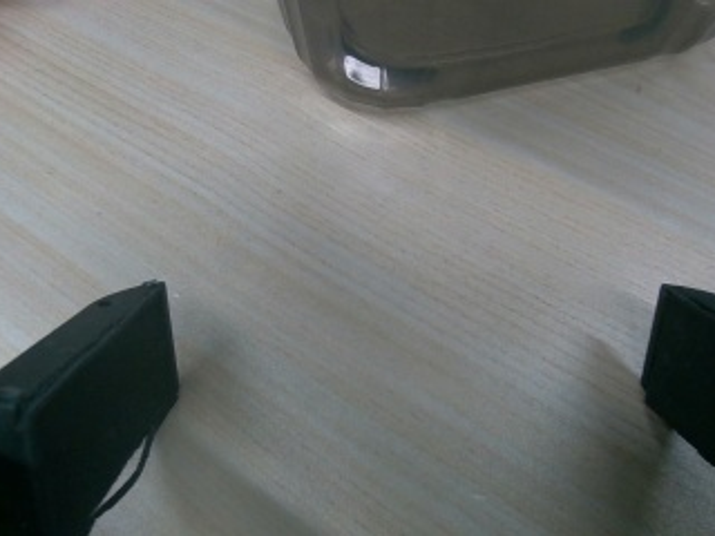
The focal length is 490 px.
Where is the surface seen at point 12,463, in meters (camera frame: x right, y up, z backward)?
(-0.037, -0.021, -0.053)

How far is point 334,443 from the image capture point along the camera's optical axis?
0.09 m

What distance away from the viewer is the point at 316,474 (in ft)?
0.29

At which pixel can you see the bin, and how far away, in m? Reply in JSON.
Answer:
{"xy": [508, 52], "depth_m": 0.138}

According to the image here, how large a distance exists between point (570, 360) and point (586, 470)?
0.068ft

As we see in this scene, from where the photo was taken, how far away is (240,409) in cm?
9.5

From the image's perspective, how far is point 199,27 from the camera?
0.15m

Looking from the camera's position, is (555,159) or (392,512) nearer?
(392,512)

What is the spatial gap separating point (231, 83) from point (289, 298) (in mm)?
68

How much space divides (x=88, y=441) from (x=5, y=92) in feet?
0.39

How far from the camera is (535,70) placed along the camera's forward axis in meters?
0.13

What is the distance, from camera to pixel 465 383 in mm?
97

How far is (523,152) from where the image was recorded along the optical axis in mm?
123

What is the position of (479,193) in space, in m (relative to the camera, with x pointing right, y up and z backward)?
(0.030, 0.018, -0.117)

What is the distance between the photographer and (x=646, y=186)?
0.385 ft

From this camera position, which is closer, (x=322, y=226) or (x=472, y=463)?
(x=472, y=463)

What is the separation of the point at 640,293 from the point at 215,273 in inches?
3.69

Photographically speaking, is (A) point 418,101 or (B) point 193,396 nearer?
(B) point 193,396
